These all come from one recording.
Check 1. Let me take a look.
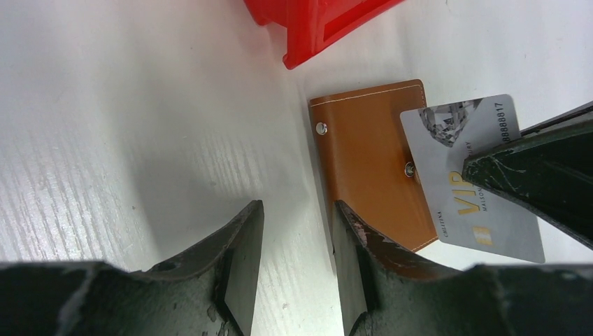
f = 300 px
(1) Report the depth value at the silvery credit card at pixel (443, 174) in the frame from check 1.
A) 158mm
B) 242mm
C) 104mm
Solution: A
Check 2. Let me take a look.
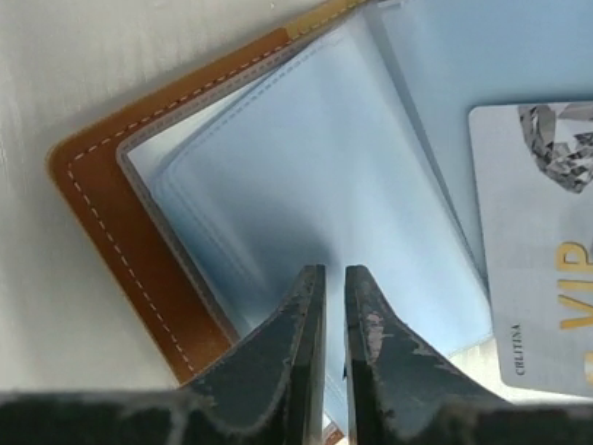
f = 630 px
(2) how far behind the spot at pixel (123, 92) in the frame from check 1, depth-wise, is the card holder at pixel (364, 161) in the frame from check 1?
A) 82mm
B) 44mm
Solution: B
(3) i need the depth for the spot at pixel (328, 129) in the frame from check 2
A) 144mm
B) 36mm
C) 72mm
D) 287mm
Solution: A
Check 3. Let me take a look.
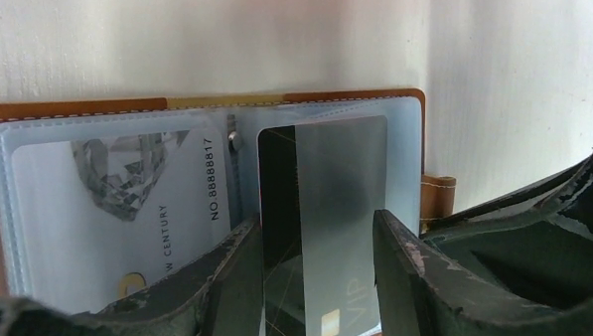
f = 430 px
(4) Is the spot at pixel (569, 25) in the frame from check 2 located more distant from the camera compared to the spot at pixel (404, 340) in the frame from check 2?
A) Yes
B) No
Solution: A
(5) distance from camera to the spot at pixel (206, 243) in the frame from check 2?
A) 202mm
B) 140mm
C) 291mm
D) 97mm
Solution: B
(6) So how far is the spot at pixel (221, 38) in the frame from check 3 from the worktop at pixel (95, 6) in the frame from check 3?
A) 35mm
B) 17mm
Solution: A
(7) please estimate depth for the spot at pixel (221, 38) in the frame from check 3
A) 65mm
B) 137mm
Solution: B
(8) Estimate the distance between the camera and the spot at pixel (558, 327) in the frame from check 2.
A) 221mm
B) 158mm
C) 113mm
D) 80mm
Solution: B
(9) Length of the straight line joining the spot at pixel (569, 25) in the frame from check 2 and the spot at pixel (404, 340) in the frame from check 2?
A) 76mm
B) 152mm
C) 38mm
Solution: A
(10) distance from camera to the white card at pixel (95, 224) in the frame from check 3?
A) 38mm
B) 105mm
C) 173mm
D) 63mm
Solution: B
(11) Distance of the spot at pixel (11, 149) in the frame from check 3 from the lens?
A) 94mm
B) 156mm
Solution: A
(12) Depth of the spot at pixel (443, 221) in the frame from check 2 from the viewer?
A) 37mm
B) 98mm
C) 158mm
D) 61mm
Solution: C
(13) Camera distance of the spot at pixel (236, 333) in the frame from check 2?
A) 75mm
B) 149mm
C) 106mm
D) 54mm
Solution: B
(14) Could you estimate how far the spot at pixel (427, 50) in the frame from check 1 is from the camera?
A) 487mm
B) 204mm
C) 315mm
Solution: B
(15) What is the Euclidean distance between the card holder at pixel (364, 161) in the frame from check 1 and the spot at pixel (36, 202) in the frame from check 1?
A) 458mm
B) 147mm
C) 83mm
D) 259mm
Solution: B
